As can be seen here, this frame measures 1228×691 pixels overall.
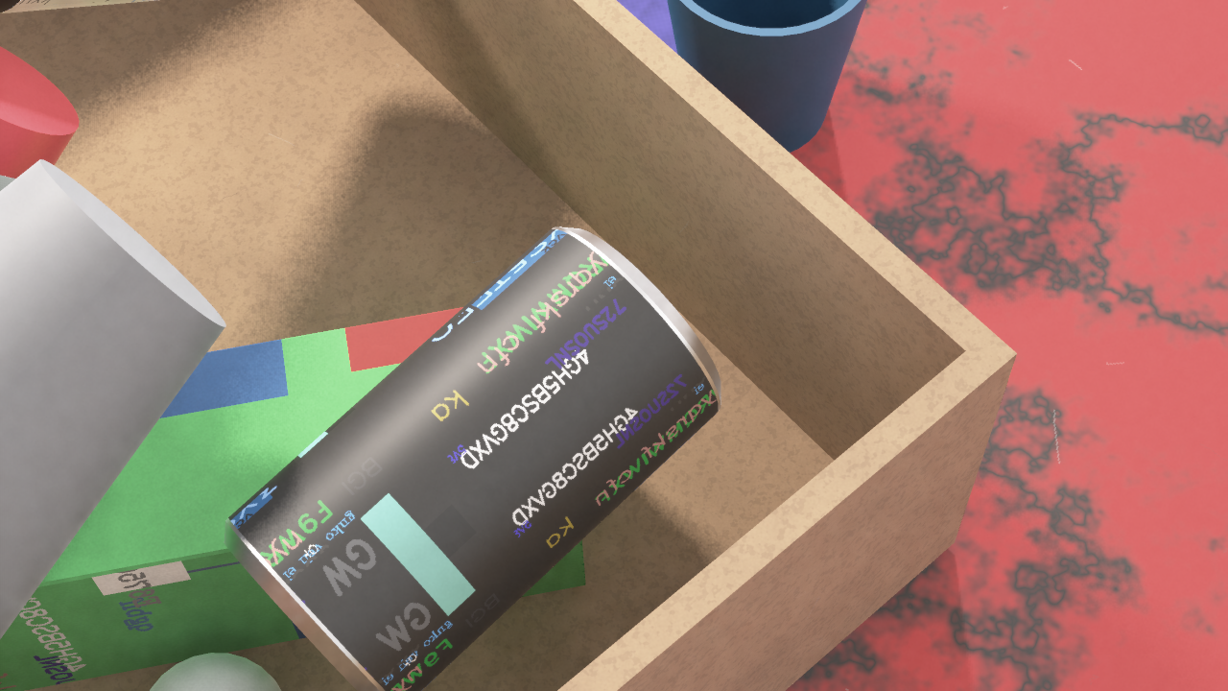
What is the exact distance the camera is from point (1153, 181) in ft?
2.181

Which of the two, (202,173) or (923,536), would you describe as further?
(202,173)

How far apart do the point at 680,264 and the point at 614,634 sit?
120mm

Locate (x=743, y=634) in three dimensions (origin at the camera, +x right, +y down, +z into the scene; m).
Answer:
(0.033, 0.075, 0.495)

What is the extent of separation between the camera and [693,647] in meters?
0.470

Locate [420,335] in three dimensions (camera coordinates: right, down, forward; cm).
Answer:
(-5.6, -0.3, 55.2)

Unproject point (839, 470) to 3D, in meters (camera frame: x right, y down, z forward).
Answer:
(0.056, 0.031, 0.477)

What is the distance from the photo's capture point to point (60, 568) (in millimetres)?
518

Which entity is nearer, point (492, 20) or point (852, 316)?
point (852, 316)

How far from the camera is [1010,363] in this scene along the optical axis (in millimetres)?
495

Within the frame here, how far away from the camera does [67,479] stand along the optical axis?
461mm

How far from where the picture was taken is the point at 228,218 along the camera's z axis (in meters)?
0.659

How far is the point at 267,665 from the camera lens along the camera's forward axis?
1.897ft

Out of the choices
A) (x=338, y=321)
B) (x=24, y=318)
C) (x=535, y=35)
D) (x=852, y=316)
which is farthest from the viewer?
(x=338, y=321)

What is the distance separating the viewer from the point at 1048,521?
0.602 metres

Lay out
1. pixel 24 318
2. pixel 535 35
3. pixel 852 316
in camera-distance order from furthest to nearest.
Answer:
pixel 535 35, pixel 852 316, pixel 24 318

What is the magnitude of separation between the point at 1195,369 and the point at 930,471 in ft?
0.517

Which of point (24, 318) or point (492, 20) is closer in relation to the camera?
point (24, 318)

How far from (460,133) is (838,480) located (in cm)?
25.2

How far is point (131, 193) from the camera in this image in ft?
2.182

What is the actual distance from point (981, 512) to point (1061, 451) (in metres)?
0.035

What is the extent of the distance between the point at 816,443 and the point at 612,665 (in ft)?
0.581

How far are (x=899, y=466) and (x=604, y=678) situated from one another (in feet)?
0.316
